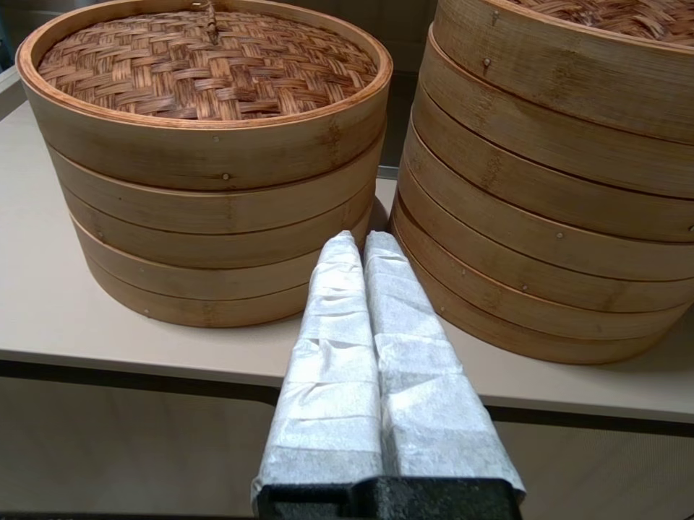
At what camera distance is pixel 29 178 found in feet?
1.415

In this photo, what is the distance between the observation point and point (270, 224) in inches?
11.51

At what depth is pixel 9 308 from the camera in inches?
12.68

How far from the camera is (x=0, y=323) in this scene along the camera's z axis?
312mm

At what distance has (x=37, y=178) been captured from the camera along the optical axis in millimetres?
433

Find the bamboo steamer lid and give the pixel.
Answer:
(207, 65)
